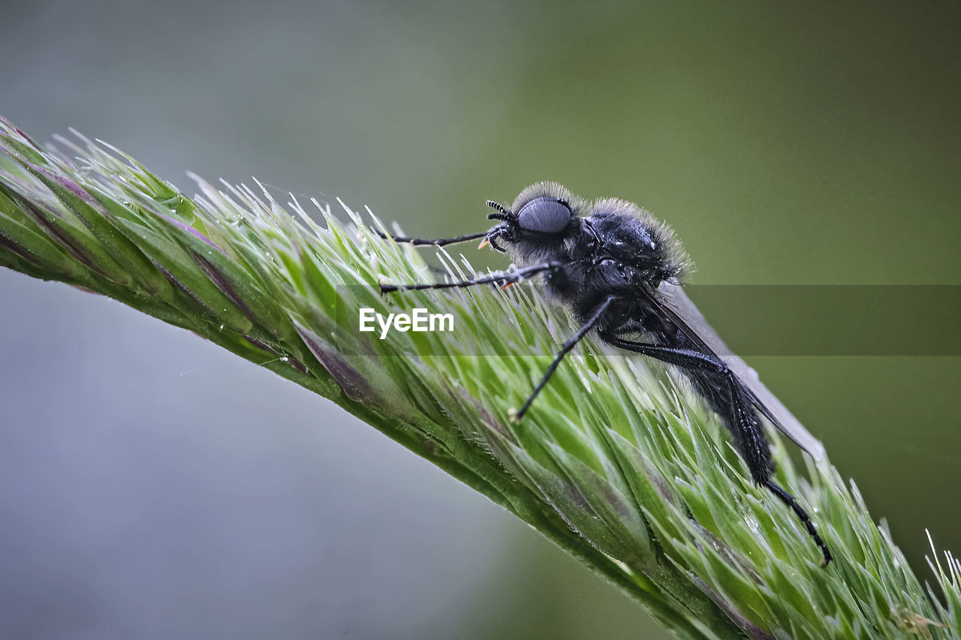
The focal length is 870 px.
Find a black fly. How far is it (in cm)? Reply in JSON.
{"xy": [631, 305], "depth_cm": 2.1}
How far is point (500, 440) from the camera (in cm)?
1.3
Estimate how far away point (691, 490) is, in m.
0.014
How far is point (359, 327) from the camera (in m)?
0.014
